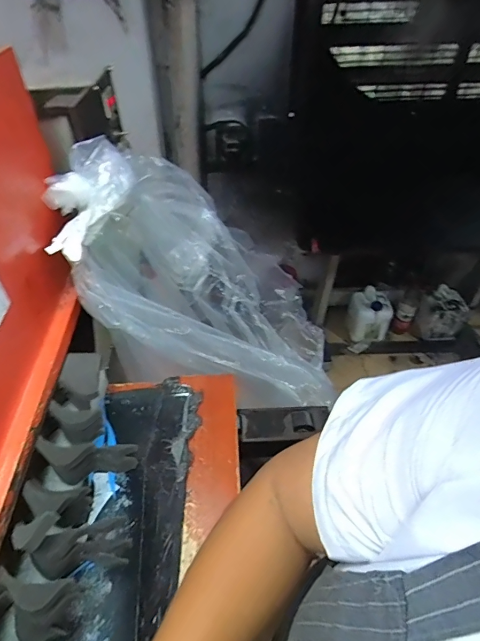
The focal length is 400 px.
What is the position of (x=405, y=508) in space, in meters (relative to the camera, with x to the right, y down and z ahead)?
(0.095, 0.108, 0.236)

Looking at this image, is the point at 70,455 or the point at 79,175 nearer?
the point at 70,455

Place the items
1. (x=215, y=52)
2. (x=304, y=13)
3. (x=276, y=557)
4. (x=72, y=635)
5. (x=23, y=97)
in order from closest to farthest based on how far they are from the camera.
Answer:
(x=276, y=557)
(x=72, y=635)
(x=23, y=97)
(x=304, y=13)
(x=215, y=52)

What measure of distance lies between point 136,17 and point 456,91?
115.4 centimetres

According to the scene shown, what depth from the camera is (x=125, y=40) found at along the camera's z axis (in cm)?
119.6

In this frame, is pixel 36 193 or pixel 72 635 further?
pixel 36 193

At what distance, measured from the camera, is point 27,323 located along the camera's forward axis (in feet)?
1.889

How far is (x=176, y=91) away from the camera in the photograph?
1.406 m

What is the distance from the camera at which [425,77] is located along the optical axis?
1.545 metres

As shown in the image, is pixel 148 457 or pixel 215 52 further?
pixel 215 52

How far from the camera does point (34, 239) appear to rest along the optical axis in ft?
1.955

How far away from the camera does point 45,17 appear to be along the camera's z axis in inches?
44.92

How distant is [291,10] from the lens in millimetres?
1260

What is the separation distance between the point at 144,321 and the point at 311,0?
1.185 m

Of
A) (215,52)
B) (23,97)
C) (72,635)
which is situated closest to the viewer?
(72,635)

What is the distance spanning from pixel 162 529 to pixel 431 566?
1.237ft

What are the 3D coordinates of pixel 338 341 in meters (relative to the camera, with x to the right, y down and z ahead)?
(0.513, 0.111, 2.135)

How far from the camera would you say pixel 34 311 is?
1.904 feet

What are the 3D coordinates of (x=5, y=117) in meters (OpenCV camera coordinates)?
(-0.310, -0.267, 0.521)

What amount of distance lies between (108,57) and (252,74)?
506mm

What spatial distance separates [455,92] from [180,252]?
1.396m

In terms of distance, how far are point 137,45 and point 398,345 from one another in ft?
5.728

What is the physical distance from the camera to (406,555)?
21.9 cm
